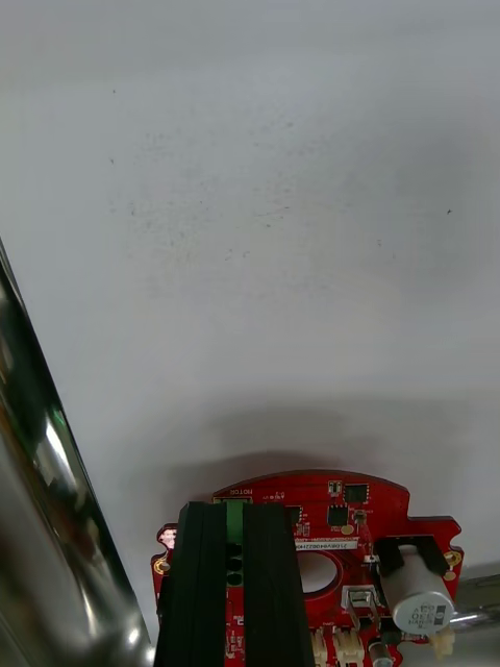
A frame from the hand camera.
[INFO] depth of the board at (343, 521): 115 mm.
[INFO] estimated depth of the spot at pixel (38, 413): 107 mm.
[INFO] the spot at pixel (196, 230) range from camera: 93 mm.
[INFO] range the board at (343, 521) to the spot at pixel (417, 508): 40 mm.
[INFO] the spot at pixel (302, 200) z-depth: 93 mm.
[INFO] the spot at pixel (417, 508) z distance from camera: 139 mm.
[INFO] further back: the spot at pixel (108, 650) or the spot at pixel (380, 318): The spot at pixel (108, 650).
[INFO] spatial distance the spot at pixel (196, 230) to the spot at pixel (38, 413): 64 mm.
